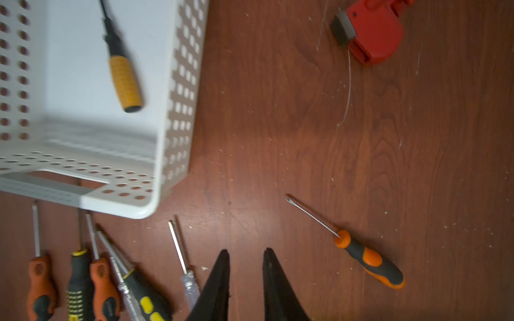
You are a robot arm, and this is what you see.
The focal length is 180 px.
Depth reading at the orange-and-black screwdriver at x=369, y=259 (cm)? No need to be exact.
about 21 centimetres

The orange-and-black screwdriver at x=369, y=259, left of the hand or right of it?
right

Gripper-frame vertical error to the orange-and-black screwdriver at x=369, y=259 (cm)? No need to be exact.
down 10 centimetres

